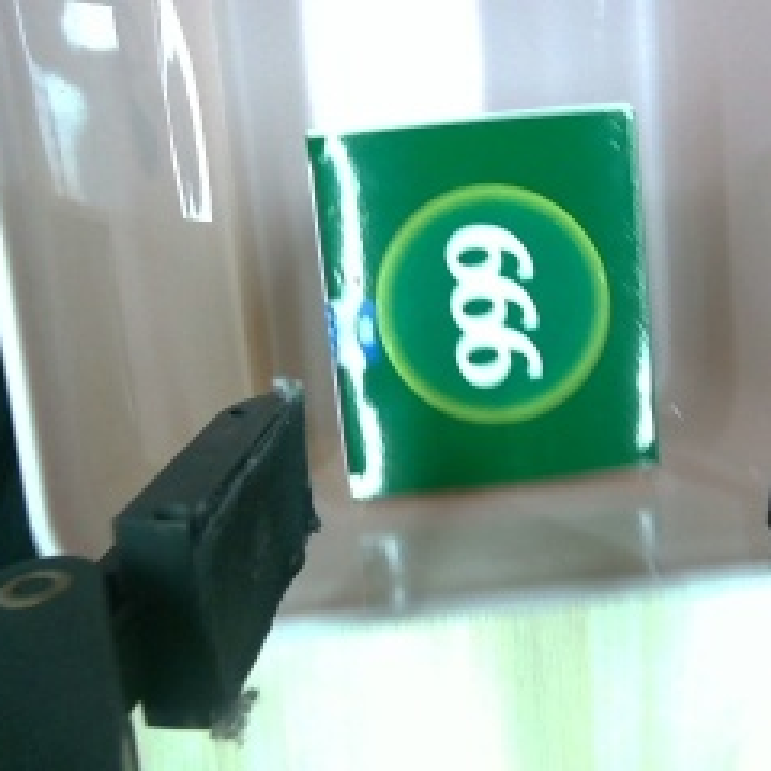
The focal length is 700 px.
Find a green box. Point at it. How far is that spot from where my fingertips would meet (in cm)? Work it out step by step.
Where the fingertips would meet: pixel (532, 425), depth ≈ 11.2 cm
Green box: pixel (480, 232), depth ≈ 16.5 cm
Ahead = object depth − fingertip depth = 16.5 − 11.2 = 5.3 cm
Right of the fingertips ≈ -0.8 cm
Down from the fingertips ≈ -4.2 cm
Distance = √(ahead² + right² + down²) = √(5.3² + (-0.8)² + (-4.2)²) = 6.8 cm
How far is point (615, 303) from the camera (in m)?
0.168
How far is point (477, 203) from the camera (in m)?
0.164
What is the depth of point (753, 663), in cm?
26.6
